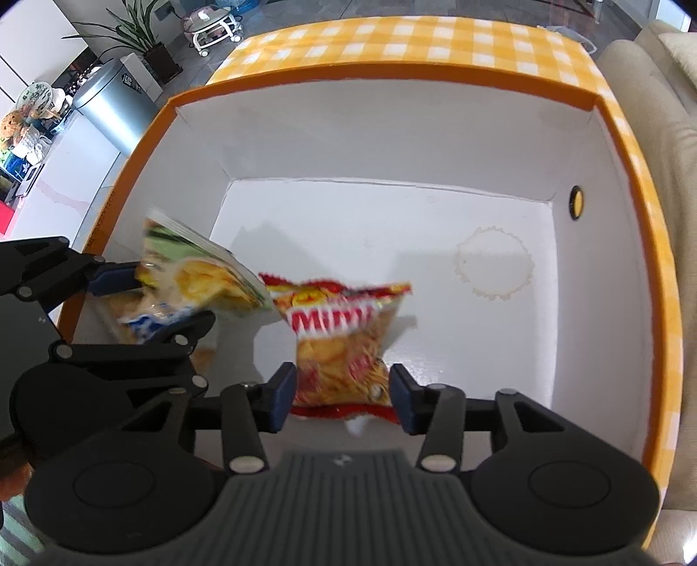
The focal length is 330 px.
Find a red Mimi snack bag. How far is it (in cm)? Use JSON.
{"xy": [344, 348], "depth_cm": 16.0}
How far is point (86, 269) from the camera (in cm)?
13.2
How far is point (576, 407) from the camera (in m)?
0.141
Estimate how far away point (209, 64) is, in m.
1.228
